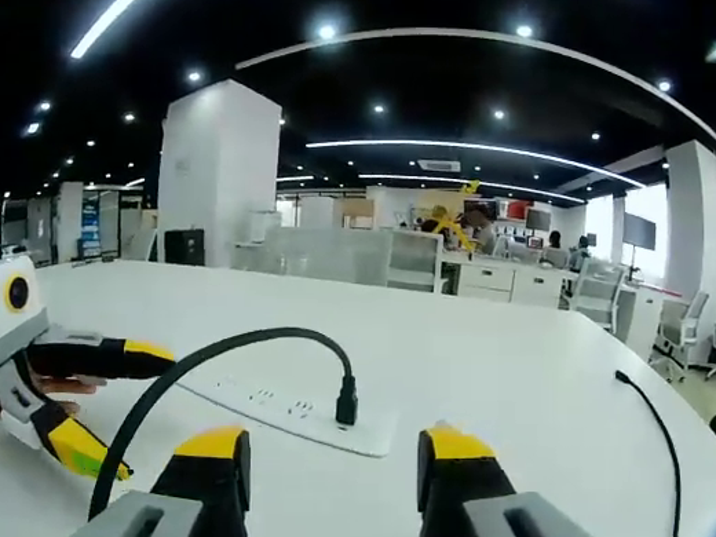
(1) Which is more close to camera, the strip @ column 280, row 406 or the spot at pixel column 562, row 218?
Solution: The strip @ column 280, row 406.
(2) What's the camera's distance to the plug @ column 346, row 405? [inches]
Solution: ~8.3 in.
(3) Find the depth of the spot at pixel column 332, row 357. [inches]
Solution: ~13.8 in.
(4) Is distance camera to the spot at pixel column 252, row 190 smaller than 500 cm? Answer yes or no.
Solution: Yes.
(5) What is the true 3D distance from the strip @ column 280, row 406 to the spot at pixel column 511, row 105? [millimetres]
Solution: ~4313 mm.
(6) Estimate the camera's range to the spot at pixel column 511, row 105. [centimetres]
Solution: ~310.5 cm.
